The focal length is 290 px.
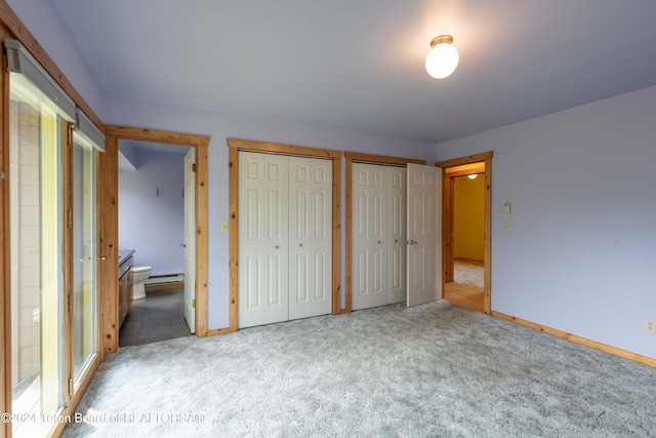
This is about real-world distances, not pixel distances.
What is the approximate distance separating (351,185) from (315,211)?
61 cm

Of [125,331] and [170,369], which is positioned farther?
[125,331]

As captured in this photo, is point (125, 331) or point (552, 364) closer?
point (552, 364)

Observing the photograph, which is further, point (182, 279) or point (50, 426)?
point (182, 279)

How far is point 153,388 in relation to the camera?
212cm

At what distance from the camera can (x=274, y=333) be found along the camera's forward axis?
3.09 meters

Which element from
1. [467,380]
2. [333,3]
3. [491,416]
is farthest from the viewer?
[467,380]

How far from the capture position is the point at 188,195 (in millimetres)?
3361

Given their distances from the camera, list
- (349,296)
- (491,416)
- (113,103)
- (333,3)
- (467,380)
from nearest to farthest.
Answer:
(333,3), (491,416), (467,380), (113,103), (349,296)

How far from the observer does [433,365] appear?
2422 mm

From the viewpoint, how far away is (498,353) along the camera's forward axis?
8.72 ft

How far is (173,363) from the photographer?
2.47m

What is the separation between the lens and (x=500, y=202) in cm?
364

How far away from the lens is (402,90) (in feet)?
8.40

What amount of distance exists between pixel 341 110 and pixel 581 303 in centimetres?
310

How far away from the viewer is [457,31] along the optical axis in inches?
68.0

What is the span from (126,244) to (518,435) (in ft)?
18.6

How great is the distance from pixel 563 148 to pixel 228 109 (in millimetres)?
3511

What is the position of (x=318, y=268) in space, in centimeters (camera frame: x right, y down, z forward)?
(-12, 61, 363)

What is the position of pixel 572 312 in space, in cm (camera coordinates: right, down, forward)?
(249, 95, 299)

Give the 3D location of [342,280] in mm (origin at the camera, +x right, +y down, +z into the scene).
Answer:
(191, 792, 3770)

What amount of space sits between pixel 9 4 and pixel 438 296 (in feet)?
15.7

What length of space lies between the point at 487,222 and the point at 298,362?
2.89 m
